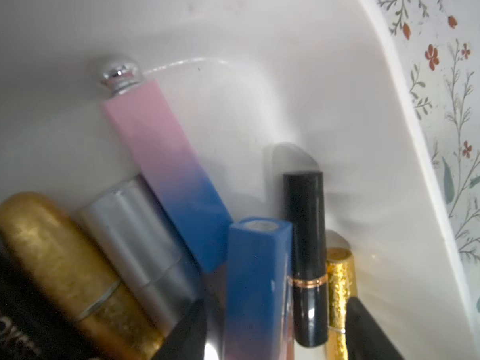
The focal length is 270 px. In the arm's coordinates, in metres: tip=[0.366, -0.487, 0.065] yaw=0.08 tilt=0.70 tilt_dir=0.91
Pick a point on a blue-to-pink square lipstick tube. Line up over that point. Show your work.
Blue-to-pink square lipstick tube: pixel (255, 276)
Spot straight below the gripper: (273, 311)
Gap right in the image ≈ -0.009 m
Gap up in the image ≈ 0.015 m
Image right, in the arm's axes = (cos(yaw), sin(yaw)) = (cos(0.08), sin(0.08)) = (0.997, 0.080)
Image up, in the arm's axes = (-sin(yaw), cos(yaw)) = (-0.080, 0.997)
Move = gap right × image right + gap up × image up = -0.009 × (0.997, 0.080) + 0.015 × (-0.080, 0.997) = (-0.010, 0.014) m
New position = tip + move = (0.366, -0.487) + (-0.010, 0.014) = (0.356, -0.473) m
Length of the move = √((-0.010)² + 0.014²) = 0.017 m
Lined up before the move (within 0.02 m)? 0.017 < 0.02, so yes
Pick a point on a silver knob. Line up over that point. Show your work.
Silver knob: pixel (119, 72)
Spot straight below the gripper: (273, 311)
Gap right in the image ≈ -0.048 m
Gap up in the image ≈ 0.077 m
Image right, in the arm's axes = (cos(yaw), sin(yaw)) = (cos(0.08), sin(0.08)) = (0.997, 0.080)
Image up, in the arm's axes = (-sin(yaw), cos(yaw)) = (-0.080, 0.997)
Move = gap right × image right + gap up × image up = -0.048 × (0.997, 0.080) + 0.077 × (-0.080, 0.997) = (-0.054, 0.073) m
New position = tip + move = (0.366, -0.487) + (-0.054, 0.073) = (0.312, -0.414) m
Length of the move = √((-0.054)² + 0.073²) = 0.091 m
Lined up before the move (within 0.02 m)? 0.091 ≥ 0.02, so no
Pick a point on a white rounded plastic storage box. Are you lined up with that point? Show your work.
White rounded plastic storage box: pixel (404, 95)
Spot straight below the gripper: (273, 311)
Gap right in the image ≈ 0.029 m
Gap up in the image ≈ 0.069 m
Image right, in the arm's axes = (cos(yaw), sin(yaw)) = (cos(0.08), sin(0.08)) = (0.997, 0.080)
Image up, in the arm's axes = (-sin(yaw), cos(yaw)) = (-0.080, 0.997)
Move = gap right × image right + gap up × image up = 0.029 × (0.997, 0.080) + 0.069 × (-0.080, 0.997) = (0.023, 0.071) m
New position = tip + move = (0.366, -0.487) + (0.023, 0.071) = (0.389, -0.416) m
Length of the move = √(0.023² + 0.071²) = 0.075 m
Lined up (within 0.02 m)? 0.075 ≥ 0.02, so no
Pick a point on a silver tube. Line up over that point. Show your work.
Silver tube: pixel (140, 244)
Spot straight below the gripper: (273, 311)
Gap right in the image ≈ -0.041 m
Gap up in the image ≈ 0.024 m
Image right, in the arm's axes = (cos(yaw), sin(yaw)) = (cos(0.08), sin(0.08)) = (0.997, 0.080)
Image up, in the arm's axes = (-sin(yaw), cos(yaw)) = (-0.080, 0.997)
Move = gap right × image right + gap up × image up = -0.041 × (0.997, 0.080) + 0.024 × (-0.080, 0.997) = (-0.043, 0.021) m
New position = tip + move = (0.366, -0.487) + (-0.043, 0.021) = (0.323, -0.466) m
Length of the move = √((-0.043)² + 0.021²) = 0.048 m
Lined up before the move (within 0.02 m)? 0.048 ≥ 0.02, so no
